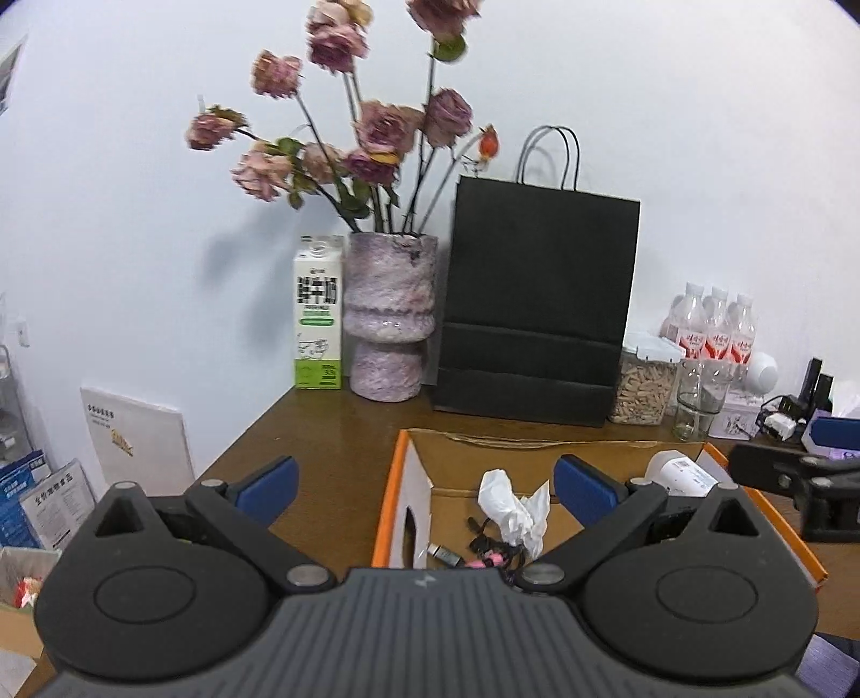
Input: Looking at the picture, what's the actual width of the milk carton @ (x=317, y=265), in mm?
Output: It's about 71 millimetres across.
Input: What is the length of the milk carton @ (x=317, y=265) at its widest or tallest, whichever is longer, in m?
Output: About 0.232 metres, I think.
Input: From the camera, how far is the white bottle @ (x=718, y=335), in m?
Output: Roughly 0.557 metres.
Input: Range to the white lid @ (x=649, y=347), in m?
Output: 0.518 metres from the camera.
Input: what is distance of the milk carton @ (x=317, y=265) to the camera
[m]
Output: 0.555 metres from the camera.
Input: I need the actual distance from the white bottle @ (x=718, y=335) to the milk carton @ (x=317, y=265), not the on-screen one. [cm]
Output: Somewhere around 66.5 centimetres.
